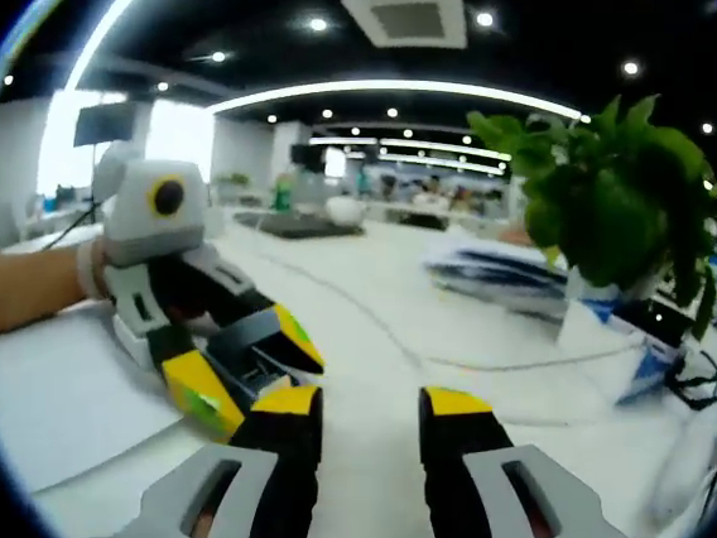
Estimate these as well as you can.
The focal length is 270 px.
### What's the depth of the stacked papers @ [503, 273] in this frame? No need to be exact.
0.4m

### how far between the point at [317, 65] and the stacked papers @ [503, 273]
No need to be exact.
4.1m

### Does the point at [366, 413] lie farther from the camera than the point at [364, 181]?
nope

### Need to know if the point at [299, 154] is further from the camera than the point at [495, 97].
yep

